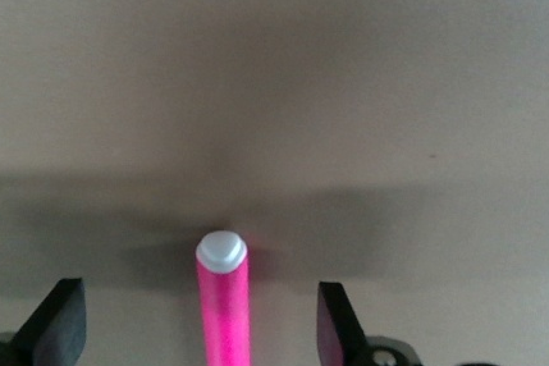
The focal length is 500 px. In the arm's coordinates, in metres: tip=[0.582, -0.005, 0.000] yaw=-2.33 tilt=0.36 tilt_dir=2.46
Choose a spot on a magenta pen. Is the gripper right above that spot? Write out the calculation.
Magenta pen: at (222, 251)
Going straight down, the gripper lands at: (204, 299)
Gap right in the image ~ 0.007 m
Gap up in the image ~ 0.023 m
Image right, in the arm's axes = (cos(yaw), sin(yaw)) = (cos(-2.33), sin(-2.33)) = (-0.688, -0.725)
Image up, in the arm's axes = (-sin(yaw), cos(yaw)) = (0.725, -0.688)
Move = gap right * image right + gap up * image up = 0.007 * (-0.688, -0.725) + 0.023 * (0.725, -0.688) = (0.012, -0.021) m
Goal = tip + move = (0.582, -0.005) + (0.012, -0.021) = (0.594, -0.026) m
Length of the move = sqrt(0.012**2 + (-0.021)**2) = 0.024 m
Lined up (within 0.02 m)? 0.024 >= 0.02, so no
